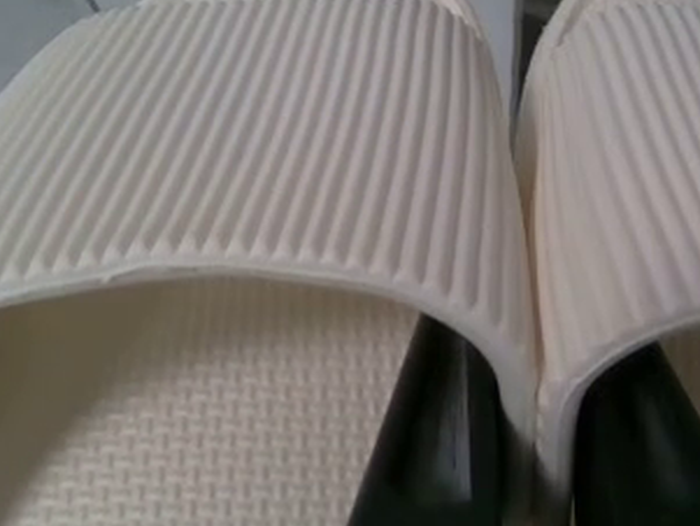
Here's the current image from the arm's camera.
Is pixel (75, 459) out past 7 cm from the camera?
Yes
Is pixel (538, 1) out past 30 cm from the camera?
Yes
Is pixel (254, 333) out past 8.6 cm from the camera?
Yes
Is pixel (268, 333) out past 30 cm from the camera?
No
